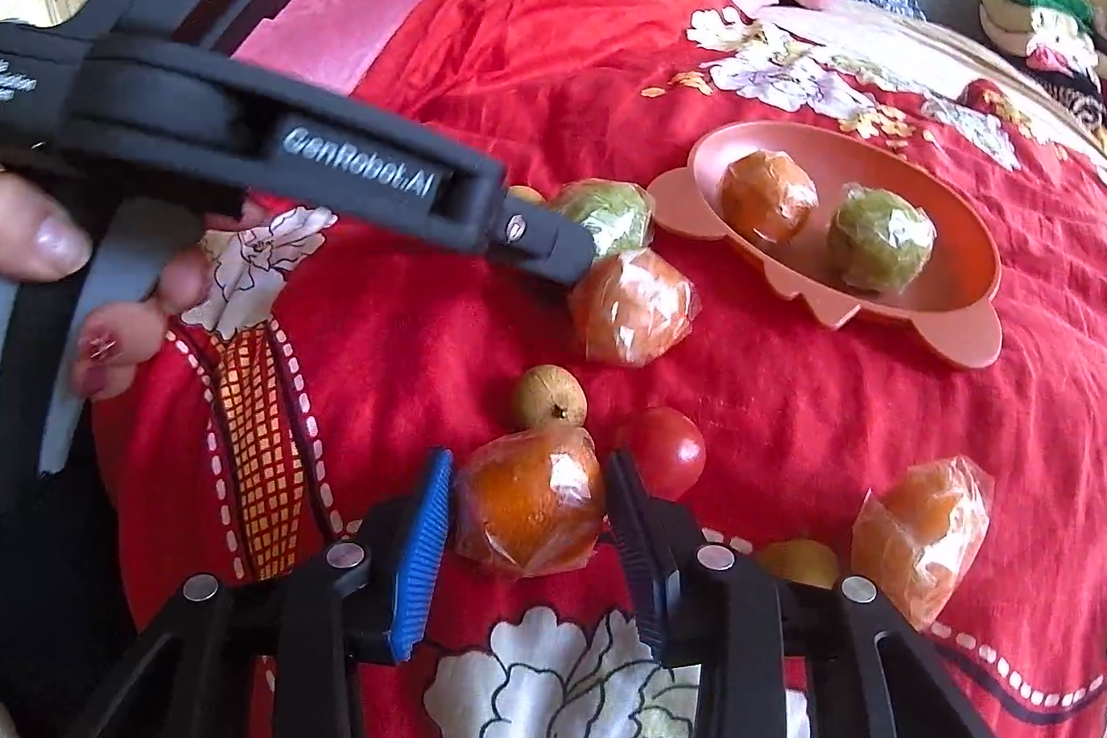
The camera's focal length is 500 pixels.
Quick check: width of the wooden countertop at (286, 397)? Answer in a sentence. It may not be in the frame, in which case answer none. none
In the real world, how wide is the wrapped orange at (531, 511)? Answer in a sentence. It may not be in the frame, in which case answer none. To fit around the wrapped orange at (531, 511), the fingers should spread 3.3 cm.
